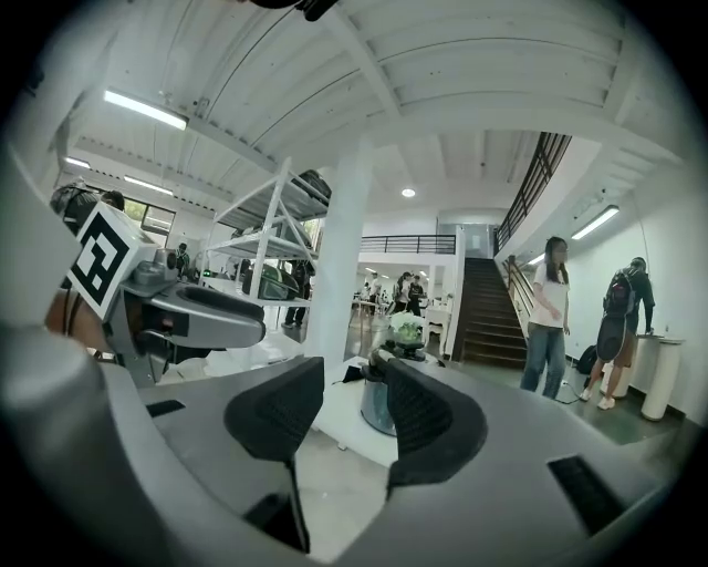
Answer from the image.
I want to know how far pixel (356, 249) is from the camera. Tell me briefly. Maybe 1.37m.
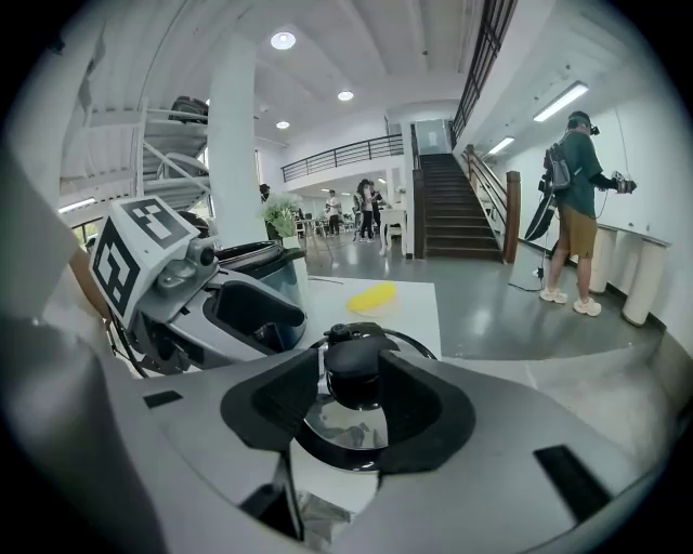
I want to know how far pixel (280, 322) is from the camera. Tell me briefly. Maybe 0.18m.
